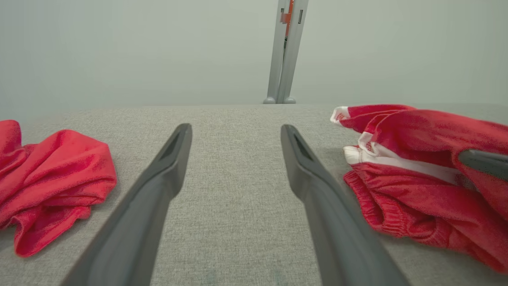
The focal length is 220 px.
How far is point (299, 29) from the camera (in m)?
0.607
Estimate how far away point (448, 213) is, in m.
0.148
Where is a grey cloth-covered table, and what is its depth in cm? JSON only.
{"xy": [234, 217], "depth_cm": 19.8}
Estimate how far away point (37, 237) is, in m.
0.171
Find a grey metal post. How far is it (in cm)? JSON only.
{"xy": [288, 31], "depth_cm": 61.0}
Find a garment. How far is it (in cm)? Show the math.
Pixel: (419, 208)
Edge pixels: (415, 240), (442, 111)
Size in the image = √((442 - 415)² + (240 - 111)²) = 132 px
Physical size ≈ 10.2 cm
Depth = focal length · physical size / size in the image = 220 · 10.2 / 132 = 17.0 cm
